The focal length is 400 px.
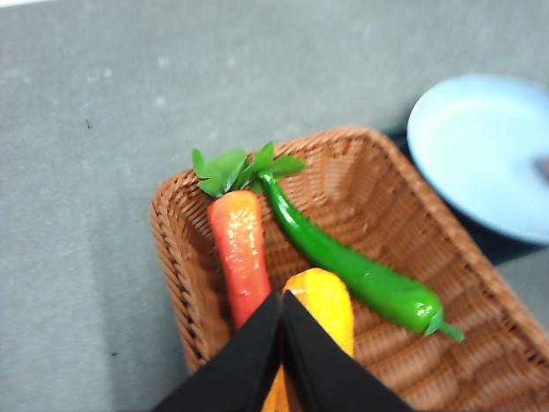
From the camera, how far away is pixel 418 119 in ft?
1.297

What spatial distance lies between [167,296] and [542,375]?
25.7 centimetres

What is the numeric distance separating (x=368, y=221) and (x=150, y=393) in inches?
8.27

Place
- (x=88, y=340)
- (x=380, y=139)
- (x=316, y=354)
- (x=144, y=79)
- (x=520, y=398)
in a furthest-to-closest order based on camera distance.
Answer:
(x=144, y=79) > (x=380, y=139) > (x=88, y=340) > (x=520, y=398) > (x=316, y=354)

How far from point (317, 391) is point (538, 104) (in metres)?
0.468

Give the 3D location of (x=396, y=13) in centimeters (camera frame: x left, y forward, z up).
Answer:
(-17.4, 56.5, 27.4)

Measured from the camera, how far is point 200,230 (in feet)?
1.035

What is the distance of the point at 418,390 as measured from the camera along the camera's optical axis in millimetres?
264

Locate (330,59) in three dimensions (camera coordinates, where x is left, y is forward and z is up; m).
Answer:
(-0.071, 0.502, 0.186)

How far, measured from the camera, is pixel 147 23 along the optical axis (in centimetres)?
55.1

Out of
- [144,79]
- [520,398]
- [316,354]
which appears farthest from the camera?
[144,79]

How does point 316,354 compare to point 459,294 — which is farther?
point 459,294

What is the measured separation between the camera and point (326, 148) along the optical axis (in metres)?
0.330

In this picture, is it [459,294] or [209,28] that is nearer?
[459,294]

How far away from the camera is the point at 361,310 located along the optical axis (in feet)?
0.963

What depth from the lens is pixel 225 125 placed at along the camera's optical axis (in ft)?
1.419

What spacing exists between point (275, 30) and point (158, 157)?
0.261 meters

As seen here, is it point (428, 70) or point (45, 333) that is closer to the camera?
point (45, 333)

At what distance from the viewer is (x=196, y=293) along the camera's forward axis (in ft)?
0.822

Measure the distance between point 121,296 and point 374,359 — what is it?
197 millimetres

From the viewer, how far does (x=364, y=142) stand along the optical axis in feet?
1.089

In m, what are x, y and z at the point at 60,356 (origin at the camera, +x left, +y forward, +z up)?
(0.152, 0.290, -0.107)

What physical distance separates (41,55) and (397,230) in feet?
1.585
